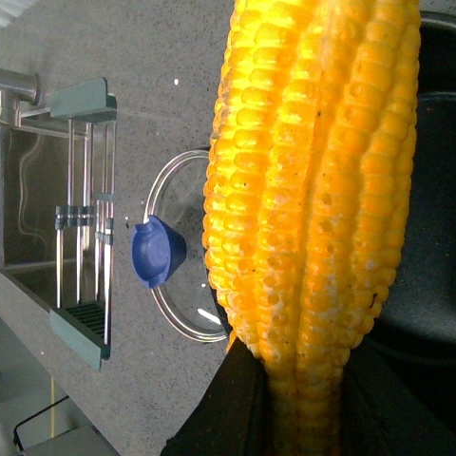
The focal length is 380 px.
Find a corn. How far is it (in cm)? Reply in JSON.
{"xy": [307, 189], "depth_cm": 7.2}
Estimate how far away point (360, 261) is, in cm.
7.3
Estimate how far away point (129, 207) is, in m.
0.44
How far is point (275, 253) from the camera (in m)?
0.07
